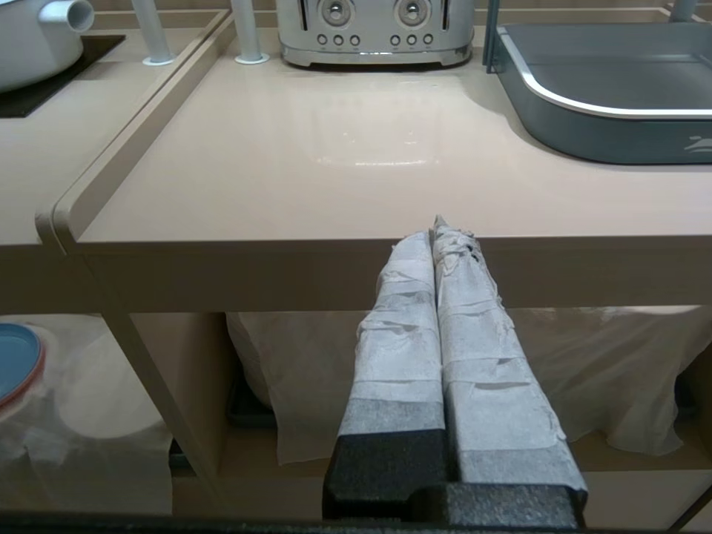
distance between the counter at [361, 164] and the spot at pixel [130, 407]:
0.565 meters
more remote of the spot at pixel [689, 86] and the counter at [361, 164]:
the spot at pixel [689, 86]
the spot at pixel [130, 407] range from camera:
0.786 meters
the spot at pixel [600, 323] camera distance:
0.633 meters
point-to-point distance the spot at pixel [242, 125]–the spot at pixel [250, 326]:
0.264 meters
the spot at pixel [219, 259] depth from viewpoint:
0.438 meters
